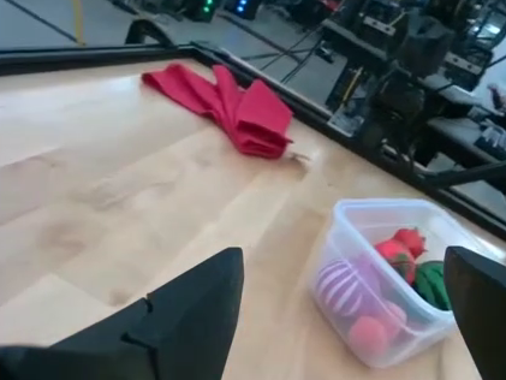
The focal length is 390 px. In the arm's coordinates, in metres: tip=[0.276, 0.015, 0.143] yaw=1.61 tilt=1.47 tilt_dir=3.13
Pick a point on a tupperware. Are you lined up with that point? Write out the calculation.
Tupperware: at (387, 281)
Spot straight below the gripper: below the image
Gap right in the image ≈ 0.086 m
Gap up in the image ≈ 0.126 m
Image right, in the arm's axes = (cos(yaw), sin(yaw)) = (cos(1.61), sin(1.61)) = (-0.039, 0.999)
Image up, in the arm's axes = (-sin(yaw), cos(yaw)) = (-0.999, -0.039)
Move = gap right · image right + gap up · image up = 0.086 · (-0.039, 0.999) + 0.126 · (-0.999, -0.039) = (-0.129, 0.081) m
New position = tip + move = (0.276, 0.015) + (-0.129, 0.081) = (0.147, 0.096) m
Length of the move = √((-0.129)² + 0.081²) = 0.152 m
Lined up (within 0.02 m)? 0.152 ≥ 0.02, so no
